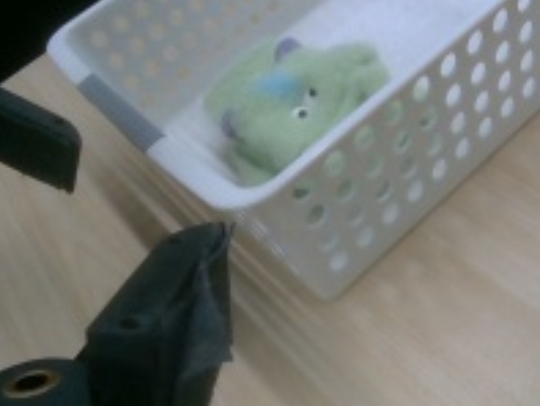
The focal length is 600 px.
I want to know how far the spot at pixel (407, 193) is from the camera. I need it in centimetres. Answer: 24.7
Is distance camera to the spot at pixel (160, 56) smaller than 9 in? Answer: no
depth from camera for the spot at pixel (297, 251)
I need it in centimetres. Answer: 22.5
